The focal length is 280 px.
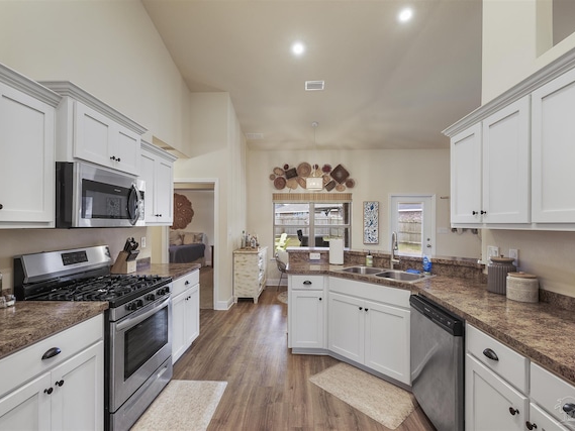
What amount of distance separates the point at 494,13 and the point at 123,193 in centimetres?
317

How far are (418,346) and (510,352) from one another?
2.91 feet

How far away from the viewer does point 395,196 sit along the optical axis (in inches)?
260

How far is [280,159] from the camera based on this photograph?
6.65 meters

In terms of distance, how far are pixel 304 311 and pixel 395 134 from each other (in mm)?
4611

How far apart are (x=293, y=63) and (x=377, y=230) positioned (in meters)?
4.22

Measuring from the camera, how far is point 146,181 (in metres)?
2.79

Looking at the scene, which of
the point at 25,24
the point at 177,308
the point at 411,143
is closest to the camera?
the point at 25,24

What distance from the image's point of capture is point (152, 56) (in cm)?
336

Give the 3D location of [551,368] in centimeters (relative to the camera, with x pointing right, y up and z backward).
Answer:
(98, -57, -102)

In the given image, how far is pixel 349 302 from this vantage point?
265 centimetres

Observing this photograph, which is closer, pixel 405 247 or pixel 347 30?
pixel 347 30

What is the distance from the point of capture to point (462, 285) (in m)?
2.17

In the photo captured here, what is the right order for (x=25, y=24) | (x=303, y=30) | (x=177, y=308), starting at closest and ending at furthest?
(x=25, y=24) < (x=177, y=308) < (x=303, y=30)

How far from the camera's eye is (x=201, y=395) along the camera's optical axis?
2.27 m

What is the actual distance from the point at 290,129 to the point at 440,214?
13.2ft

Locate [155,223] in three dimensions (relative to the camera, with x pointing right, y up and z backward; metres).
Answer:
(-1.42, -0.09, -2.98)

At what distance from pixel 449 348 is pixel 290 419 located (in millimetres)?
1205

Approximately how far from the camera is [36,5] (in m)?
1.87

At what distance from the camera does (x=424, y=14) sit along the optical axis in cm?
287

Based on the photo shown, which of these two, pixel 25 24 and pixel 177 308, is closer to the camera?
pixel 25 24

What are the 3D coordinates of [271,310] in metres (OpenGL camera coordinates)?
(-0.26, -1.54, -4.50)

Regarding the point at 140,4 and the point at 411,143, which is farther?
the point at 411,143
